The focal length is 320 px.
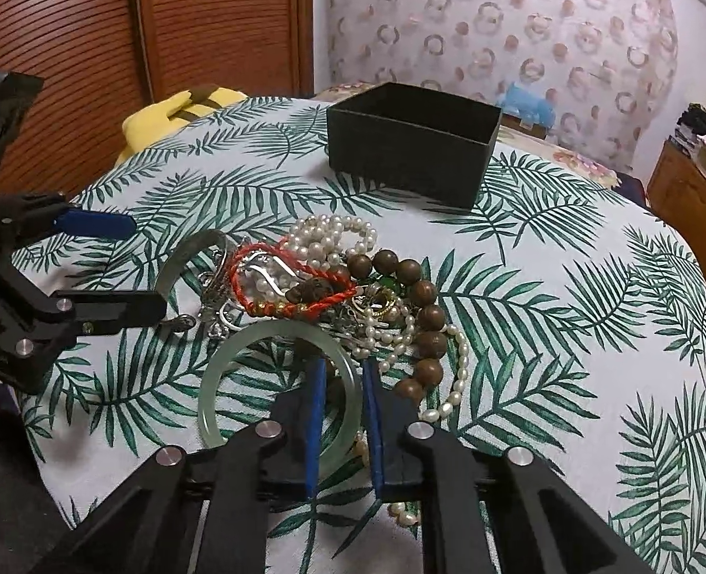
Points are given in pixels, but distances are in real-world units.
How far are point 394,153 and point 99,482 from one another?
0.902 ft

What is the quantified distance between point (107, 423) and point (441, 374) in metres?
0.163

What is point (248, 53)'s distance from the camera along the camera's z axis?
2.979ft

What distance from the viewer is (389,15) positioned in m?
1.527

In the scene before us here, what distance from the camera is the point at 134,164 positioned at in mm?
303

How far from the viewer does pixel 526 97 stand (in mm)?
1513

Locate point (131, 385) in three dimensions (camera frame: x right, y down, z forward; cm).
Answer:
(-11.2, 5.0, 13.1)

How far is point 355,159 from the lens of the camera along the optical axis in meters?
0.247

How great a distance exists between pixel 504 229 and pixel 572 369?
0.379 feet

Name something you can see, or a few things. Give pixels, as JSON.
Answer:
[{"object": "pale green jade bangle", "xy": [240, 353]}, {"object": "louvered wooden door", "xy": [82, 38]}, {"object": "red cord bracelet", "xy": [292, 279]}]

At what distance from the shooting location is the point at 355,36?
5.664ft

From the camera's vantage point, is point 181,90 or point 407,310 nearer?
point 407,310

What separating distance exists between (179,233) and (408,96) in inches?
10.17

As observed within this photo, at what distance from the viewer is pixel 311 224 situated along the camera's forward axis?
197 mm

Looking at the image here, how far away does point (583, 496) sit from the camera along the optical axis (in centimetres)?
9.6

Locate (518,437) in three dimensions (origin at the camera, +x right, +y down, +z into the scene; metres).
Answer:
(0.075, 0.068, 0.121)

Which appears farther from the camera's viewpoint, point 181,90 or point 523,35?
point 523,35

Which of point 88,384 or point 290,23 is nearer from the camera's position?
point 88,384
